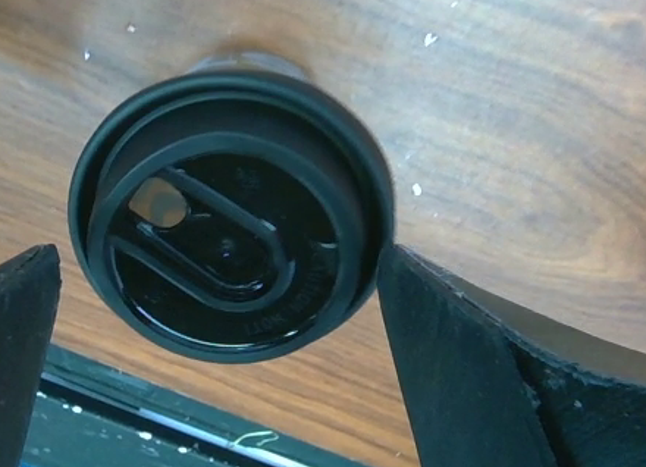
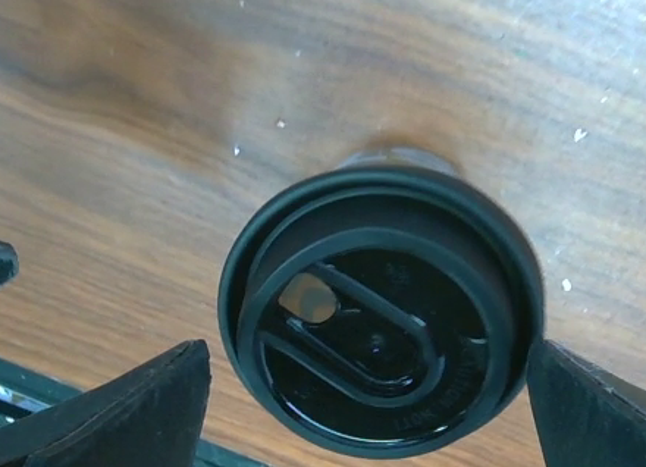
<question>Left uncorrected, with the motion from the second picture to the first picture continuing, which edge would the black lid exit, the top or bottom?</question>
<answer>top</answer>
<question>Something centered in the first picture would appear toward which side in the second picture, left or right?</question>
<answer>right</answer>
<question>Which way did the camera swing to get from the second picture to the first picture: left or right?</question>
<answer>right</answer>
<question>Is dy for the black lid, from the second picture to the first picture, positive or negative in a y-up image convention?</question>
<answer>positive</answer>
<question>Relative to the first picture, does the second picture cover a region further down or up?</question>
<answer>up</answer>
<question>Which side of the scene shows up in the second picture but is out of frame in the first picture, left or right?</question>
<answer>left</answer>
